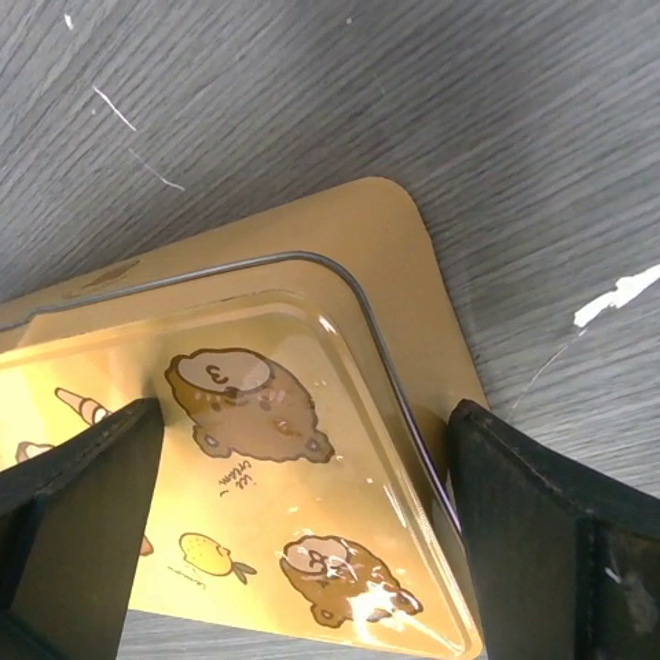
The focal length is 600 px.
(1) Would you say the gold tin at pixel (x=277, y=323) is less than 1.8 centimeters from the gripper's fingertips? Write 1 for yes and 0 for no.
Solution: 0
